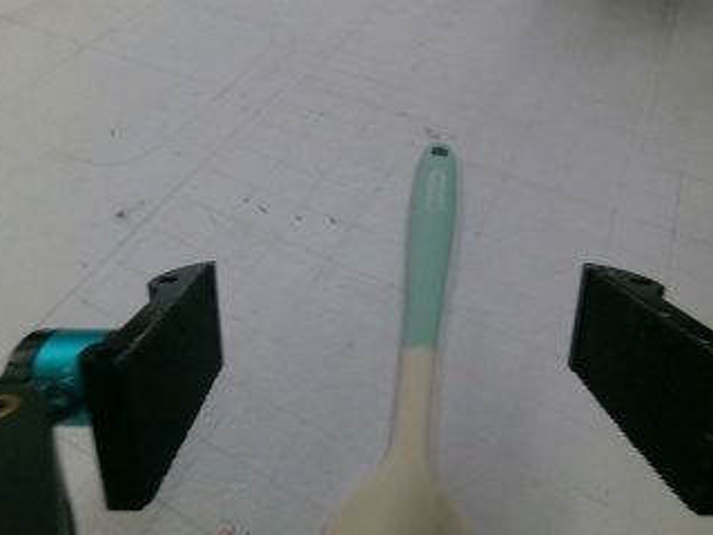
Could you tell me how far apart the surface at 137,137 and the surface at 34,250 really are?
75mm

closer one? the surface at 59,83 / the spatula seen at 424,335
The spatula seen at 424,335

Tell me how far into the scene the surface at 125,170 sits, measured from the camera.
220mm

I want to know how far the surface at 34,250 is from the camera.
191mm

